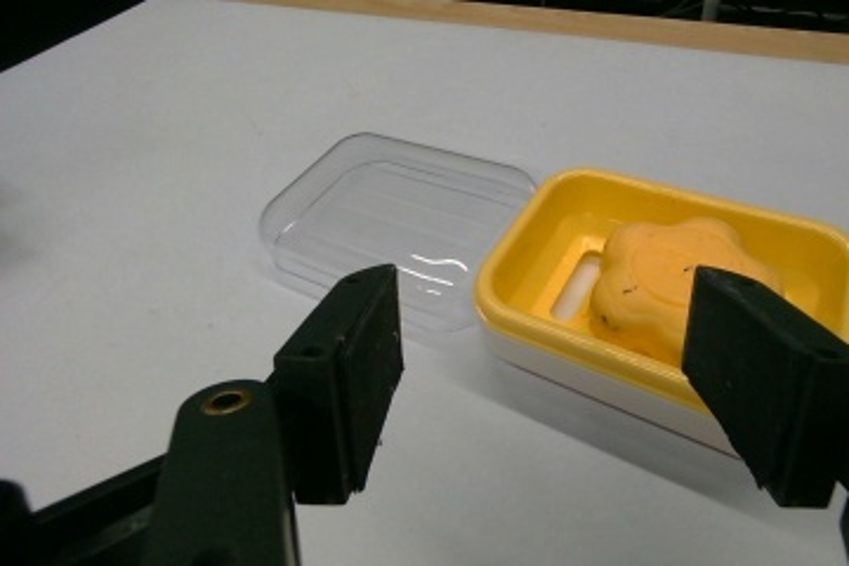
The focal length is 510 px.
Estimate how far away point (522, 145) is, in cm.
30.8
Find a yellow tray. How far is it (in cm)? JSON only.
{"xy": [586, 201], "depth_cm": 23.5}
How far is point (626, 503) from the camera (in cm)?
17.3
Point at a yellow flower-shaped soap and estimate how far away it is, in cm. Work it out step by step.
Pixel: (654, 253)
Edge pixels: (595, 334), (734, 233)
Size in the image = √((734 − 595)² + (334 − 233)²) = 172 px
Actual size ≈ 6.3 cm
Distance = focal length × actual size ÷ size in the image = 510 × 6.3 ÷ 172 = 18.7 cm
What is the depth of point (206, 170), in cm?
32.9
